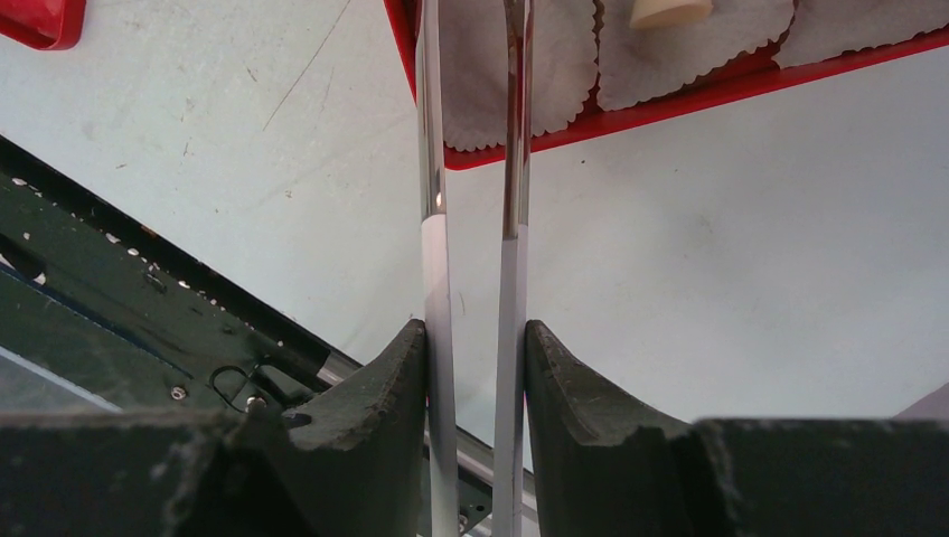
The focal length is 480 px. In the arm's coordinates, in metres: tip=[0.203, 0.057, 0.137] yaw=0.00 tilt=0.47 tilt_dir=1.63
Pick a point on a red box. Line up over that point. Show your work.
Red box: at (749, 77)
Where the gripper would land: (486, 206)
Gap right in the image ≈ 0.121 m
Gap up in the image ≈ 0.067 m
Image right, in the arm's axes = (cos(yaw), sin(yaw)) = (cos(0.00), sin(0.00)) = (1.000, 0.000)
Image up, in the arm's axes = (-sin(yaw), cos(yaw)) = (0.000, 1.000)
Move = gap right × image right + gap up × image up = 0.121 × (1.000, 0.000) + 0.067 × (0.000, 1.000) = (0.121, 0.067) m
New position = tip + move = (0.203, 0.057) + (0.121, 0.067) = (0.324, 0.124) m
Length of the move = √(0.121² + 0.067²) = 0.138 m
Lined up to begin with (within 0.02 m)? 0.138 ≥ 0.02, so no
